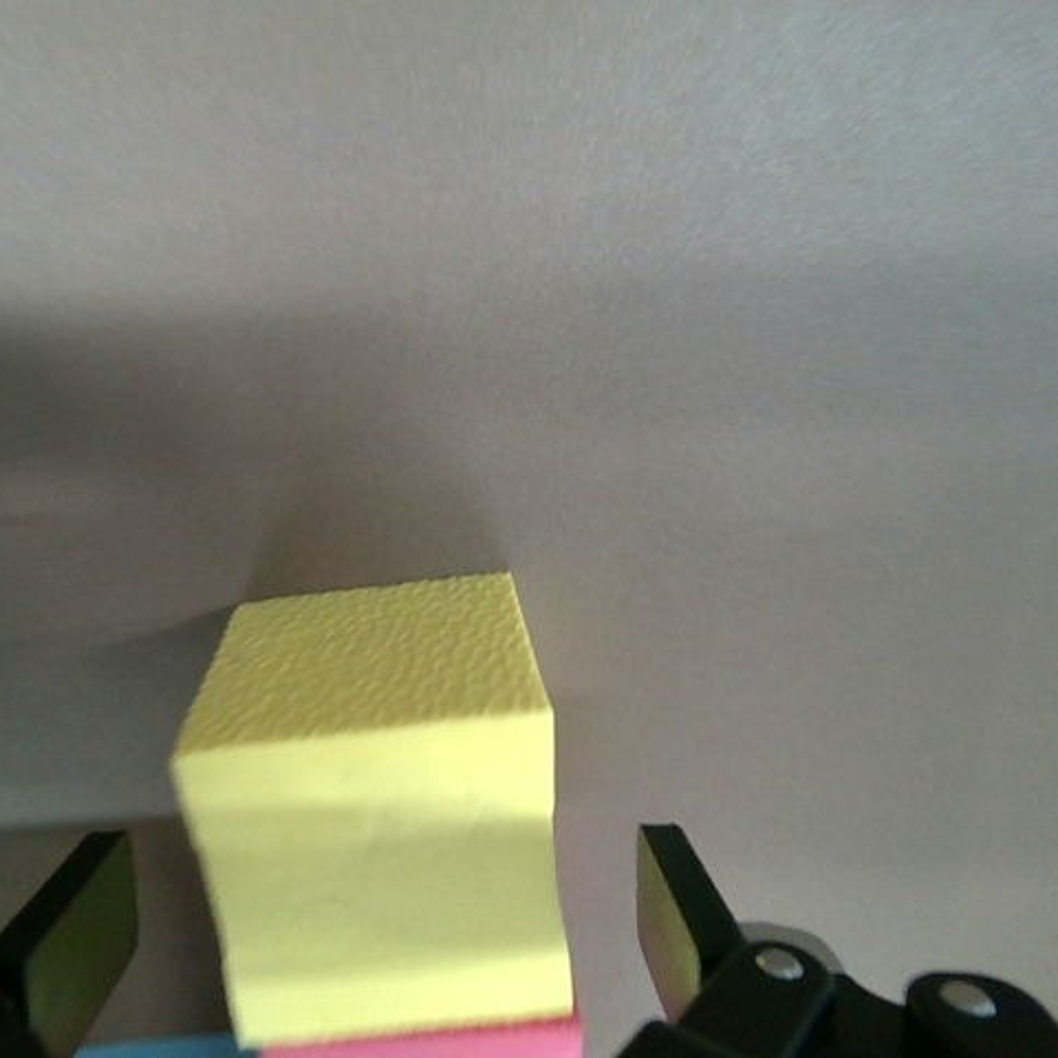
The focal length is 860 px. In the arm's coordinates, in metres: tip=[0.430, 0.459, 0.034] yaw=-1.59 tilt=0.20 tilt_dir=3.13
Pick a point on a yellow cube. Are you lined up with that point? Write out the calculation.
Yellow cube: pixel (373, 849)
Going straight down, the gripper lands at: (387, 842)
Error right in the image ≈ -0.001 m
Error up in the image ≈ 0.013 m
Image right, in the arm's axes = (cos(yaw), sin(yaw)) = (cos(-1.59), sin(-1.59)) = (-0.019, -1.000)
Image up, in the arm's axes = (-sin(yaw), cos(yaw)) = (1.000, -0.019)
Move = error right × image right + error up × image up = -0.001 × (-0.019, -1.000) + 0.013 × (1.000, -0.019) = (0.013, 0.001) m
Target = tip + move = (0.430, 0.459) + (0.013, 0.001) = (0.443, 0.460) m
Distance to move = √(0.013² + 0.001²) = 0.013 m
Lined up (within 0.02 m)? 0.013 < 0.02, so yes
